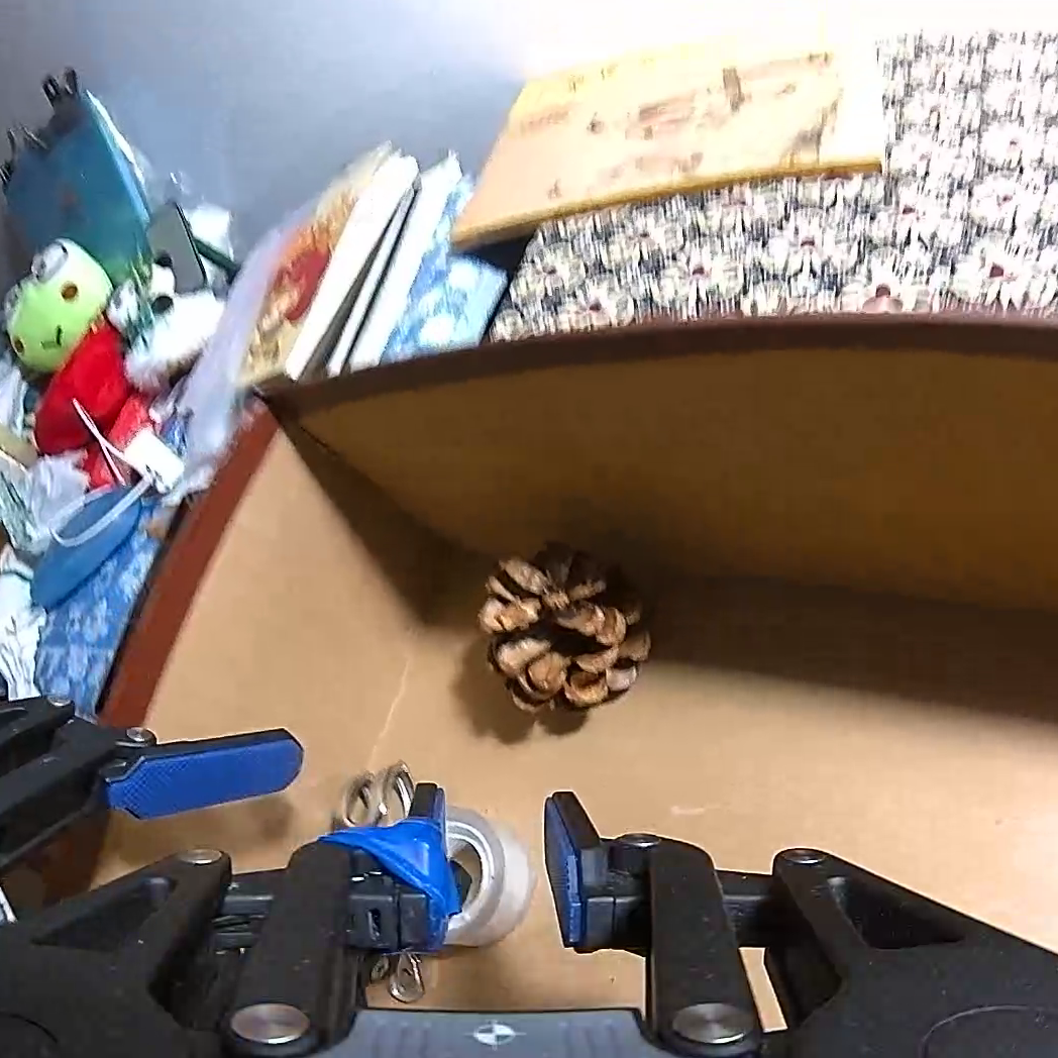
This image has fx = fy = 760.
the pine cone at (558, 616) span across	4.8 cm
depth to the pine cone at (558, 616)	21.7 cm
